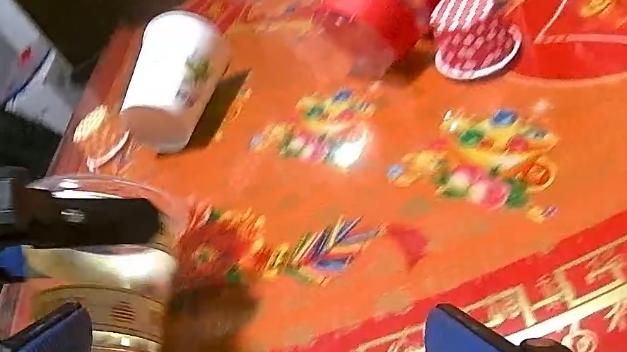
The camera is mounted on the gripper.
- If the robot was trying to centre the white mug, did its aim overshoot to the right?
Options: no | yes
- yes
- A point further along the ray from the white mug past the red-banded jar lies on which side of the red-banded jar, right or left?
Options: right | left
- right
- If your eyes travel down the frame, which of the red-banded jar or the white mug is the final one they meet?
Options: the white mug | the red-banded jar
- the white mug
- Sorting the red-banded jar and the white mug by pixel row counted from the top, largest first, which ends up first in the list: the red-banded jar or the white mug?
Options: the red-banded jar | the white mug
- the white mug
